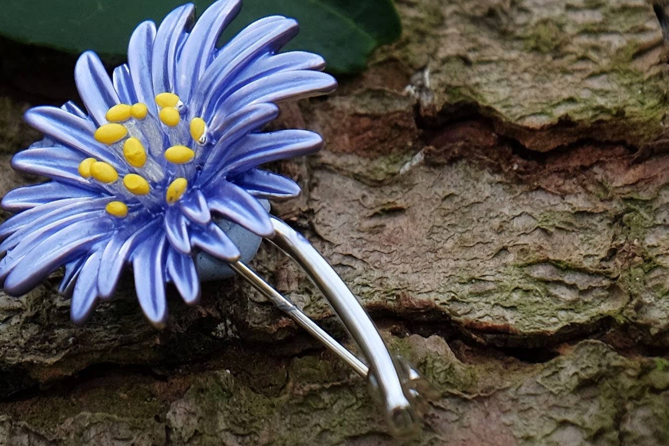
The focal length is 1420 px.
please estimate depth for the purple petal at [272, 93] 11.4 cm, roughly.
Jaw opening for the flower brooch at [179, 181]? It's about 3.0 cm across.
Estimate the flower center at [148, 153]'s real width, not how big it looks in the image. I'd estimate 1.1 cm.
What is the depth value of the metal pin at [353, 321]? Roughly 11.1 cm from the viewpoint.
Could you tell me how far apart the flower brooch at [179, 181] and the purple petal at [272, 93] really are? 1.0 cm
